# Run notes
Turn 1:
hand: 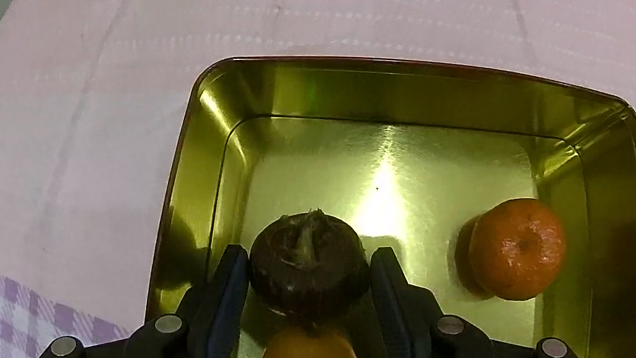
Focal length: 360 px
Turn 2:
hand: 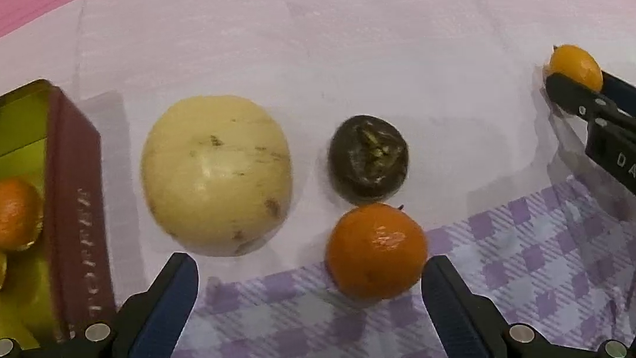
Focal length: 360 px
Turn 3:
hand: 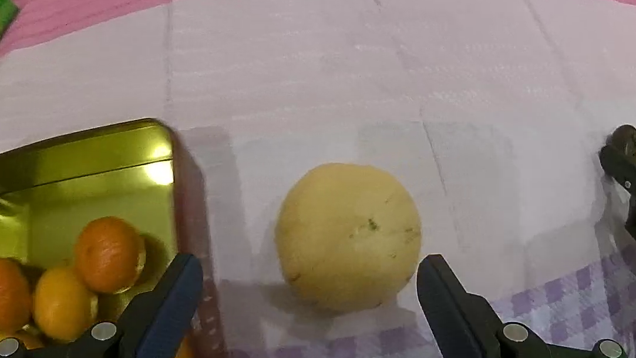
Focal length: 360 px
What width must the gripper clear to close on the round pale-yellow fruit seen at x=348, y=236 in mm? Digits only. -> 60
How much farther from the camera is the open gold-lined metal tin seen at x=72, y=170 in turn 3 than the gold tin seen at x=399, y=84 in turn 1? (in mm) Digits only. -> 55
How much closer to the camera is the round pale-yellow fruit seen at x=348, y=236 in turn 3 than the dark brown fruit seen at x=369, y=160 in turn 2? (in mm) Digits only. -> 21
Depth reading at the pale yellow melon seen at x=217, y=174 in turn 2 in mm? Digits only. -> 123
